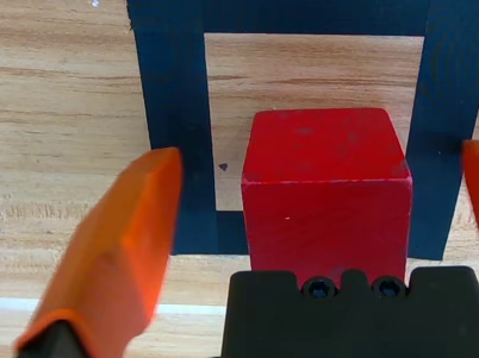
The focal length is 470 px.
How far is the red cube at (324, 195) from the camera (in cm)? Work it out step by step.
Real size ≈ 3.8 cm
Edge pixels: (242, 198), (410, 192)
Size in pixels = √((410 − 242)² + (198 − 192)²) = 168 px
Depth = focal length × real size / size in pixels = 470 × 3.8 / 168 = 10.6 cm
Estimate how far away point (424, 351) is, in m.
0.065
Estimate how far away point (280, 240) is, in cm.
11.4
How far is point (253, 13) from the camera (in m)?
0.130
